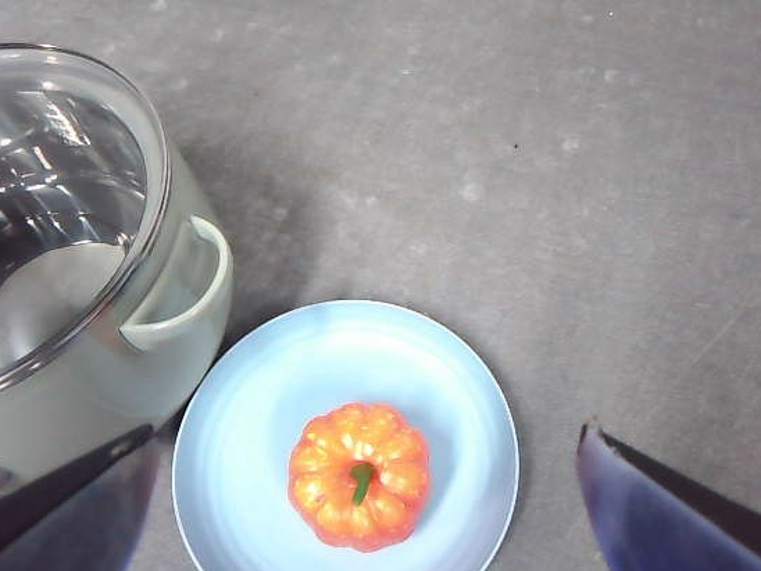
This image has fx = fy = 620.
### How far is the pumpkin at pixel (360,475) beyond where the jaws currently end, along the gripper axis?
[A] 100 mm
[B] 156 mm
[B] 156 mm

